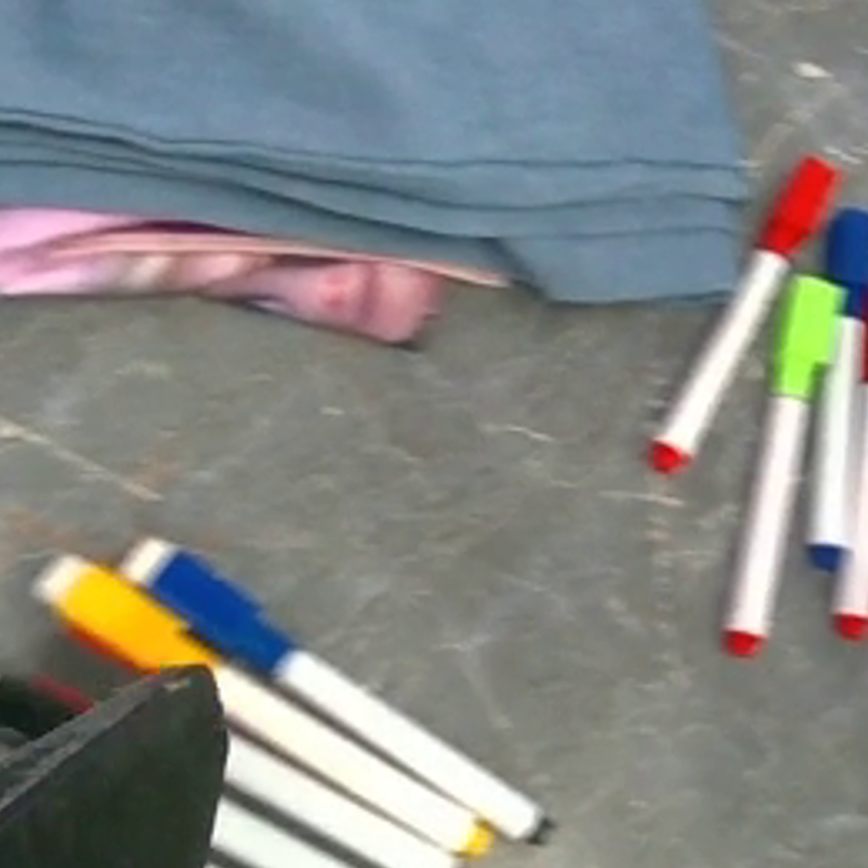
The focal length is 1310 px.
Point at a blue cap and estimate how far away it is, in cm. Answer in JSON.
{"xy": [859, 228], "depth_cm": 36.7}
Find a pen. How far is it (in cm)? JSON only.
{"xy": [806, 191], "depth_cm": 36.4}
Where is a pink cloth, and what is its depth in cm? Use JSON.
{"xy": [5, 245], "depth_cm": 27.9}
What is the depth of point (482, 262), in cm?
32.6
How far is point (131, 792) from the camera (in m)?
0.121
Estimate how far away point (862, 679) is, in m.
0.346
